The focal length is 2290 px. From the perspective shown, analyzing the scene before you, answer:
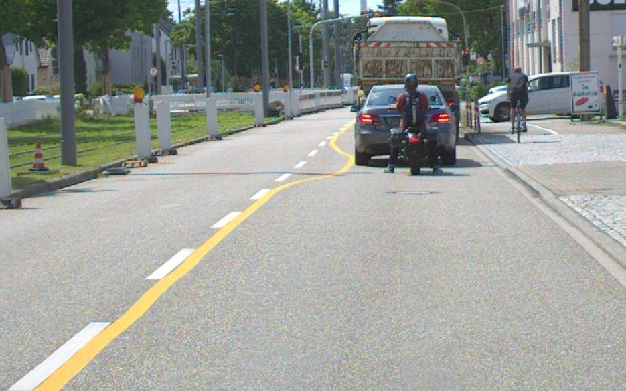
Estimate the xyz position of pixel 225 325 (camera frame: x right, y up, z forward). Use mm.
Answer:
(-536, -796, 14202)

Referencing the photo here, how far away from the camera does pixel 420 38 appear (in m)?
59.9

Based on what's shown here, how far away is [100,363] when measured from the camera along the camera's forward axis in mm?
12337

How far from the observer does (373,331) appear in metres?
13.9

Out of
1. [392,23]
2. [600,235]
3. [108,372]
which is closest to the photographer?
[108,372]

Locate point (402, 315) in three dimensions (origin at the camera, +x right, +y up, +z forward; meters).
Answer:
(0.57, -0.77, 14.82)

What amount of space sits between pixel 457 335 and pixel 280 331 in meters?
1.07

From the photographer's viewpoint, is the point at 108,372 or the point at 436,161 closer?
the point at 108,372

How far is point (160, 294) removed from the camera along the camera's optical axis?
15977 mm

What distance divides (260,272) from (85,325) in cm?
387

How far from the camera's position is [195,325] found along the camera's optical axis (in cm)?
1424

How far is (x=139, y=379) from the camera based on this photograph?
11.7 m

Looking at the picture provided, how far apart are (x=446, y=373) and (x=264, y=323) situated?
2.50m

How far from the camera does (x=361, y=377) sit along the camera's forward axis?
38.9 ft

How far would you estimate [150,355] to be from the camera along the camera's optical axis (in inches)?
500

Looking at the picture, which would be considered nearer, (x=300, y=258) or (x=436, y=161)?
(x=300, y=258)

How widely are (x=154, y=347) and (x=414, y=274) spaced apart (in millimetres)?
5028

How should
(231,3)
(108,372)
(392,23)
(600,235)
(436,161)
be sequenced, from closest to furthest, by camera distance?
1. (108,372)
2. (600,235)
3. (436,161)
4. (392,23)
5. (231,3)

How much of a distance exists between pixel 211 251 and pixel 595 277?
3854 millimetres

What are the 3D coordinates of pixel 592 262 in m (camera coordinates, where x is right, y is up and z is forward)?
(2.29, -0.55, 18.78)

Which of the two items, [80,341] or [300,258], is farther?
[300,258]

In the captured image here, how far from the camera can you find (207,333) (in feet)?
45.3

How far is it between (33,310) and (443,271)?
12.9 feet
